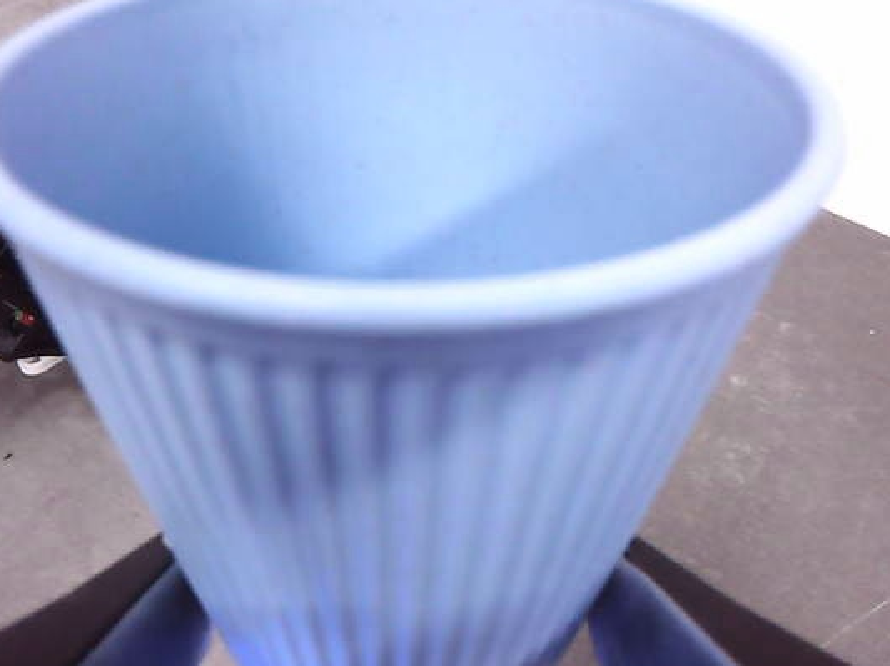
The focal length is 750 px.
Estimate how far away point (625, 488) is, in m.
0.068
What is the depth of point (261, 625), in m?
0.083
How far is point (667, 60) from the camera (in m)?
0.083
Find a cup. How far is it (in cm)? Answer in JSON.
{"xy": [401, 266], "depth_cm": 11.6}
